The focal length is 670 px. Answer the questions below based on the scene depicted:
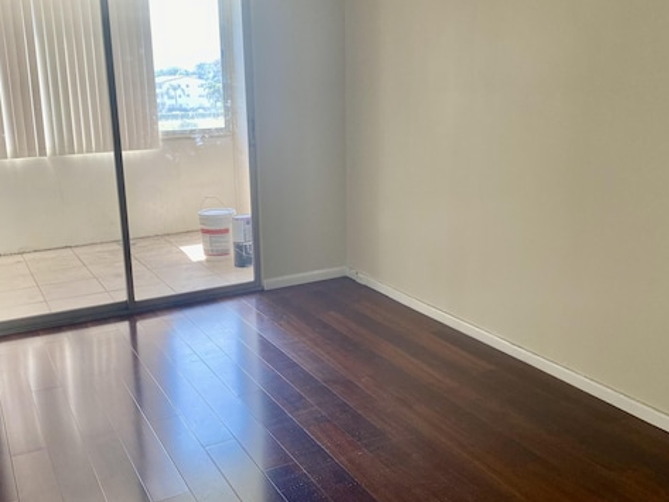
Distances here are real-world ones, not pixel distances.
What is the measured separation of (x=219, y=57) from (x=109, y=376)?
228 centimetres

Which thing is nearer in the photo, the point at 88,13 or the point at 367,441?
the point at 367,441

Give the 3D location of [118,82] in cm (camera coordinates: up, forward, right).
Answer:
(109, 427, -140)

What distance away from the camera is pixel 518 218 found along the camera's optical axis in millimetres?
3595

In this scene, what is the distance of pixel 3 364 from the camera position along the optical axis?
3.76 m

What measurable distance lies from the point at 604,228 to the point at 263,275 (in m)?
2.59

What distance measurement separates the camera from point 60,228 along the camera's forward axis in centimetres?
428

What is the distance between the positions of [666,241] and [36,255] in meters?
3.57

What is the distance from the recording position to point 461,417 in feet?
10.1

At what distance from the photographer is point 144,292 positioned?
464 cm

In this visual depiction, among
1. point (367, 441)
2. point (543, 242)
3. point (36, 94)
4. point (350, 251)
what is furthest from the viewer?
point (350, 251)

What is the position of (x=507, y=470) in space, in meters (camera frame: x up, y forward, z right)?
(-0.86, 2.67, 0.67)

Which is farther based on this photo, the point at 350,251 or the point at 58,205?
the point at 350,251

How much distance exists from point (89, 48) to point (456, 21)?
2.26 meters

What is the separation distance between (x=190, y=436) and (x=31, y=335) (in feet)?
5.89

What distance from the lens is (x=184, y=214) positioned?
4.66 metres

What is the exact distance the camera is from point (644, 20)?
2.79m

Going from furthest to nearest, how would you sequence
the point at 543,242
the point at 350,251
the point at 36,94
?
the point at 350,251 → the point at 36,94 → the point at 543,242

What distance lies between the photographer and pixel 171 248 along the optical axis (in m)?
4.72

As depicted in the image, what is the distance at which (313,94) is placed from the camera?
16.1 ft

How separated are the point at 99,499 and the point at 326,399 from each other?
1171 millimetres

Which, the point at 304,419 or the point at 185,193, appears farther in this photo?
the point at 185,193

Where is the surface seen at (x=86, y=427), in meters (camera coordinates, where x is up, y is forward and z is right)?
(-0.81, 3.04, -1.14)
